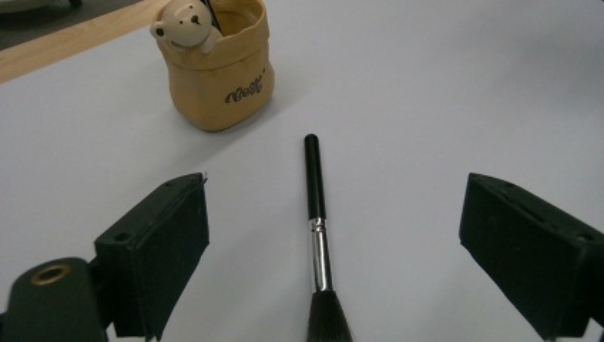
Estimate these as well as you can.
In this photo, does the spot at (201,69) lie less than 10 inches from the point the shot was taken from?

yes

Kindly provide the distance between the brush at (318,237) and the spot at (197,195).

about 4.6 inches

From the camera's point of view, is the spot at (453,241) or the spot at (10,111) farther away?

the spot at (10,111)

